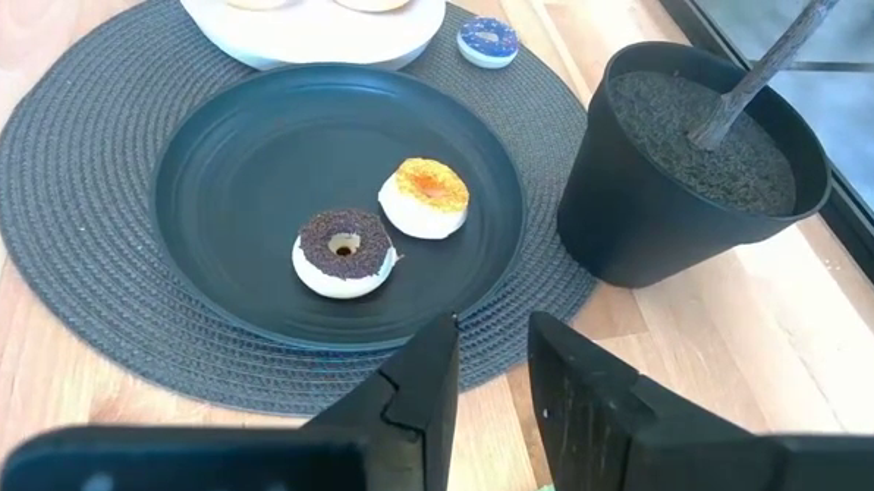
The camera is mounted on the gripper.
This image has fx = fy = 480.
[request] From the camera's perspective, should a hand pushing the chocolate-sprinkled donut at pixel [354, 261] sideways away from the gripper start on its right or left side?
[reply] right
[request] To move the black plate at pixel [289, 148] toward the middle of the image, do I slide it left or right?
[reply] right
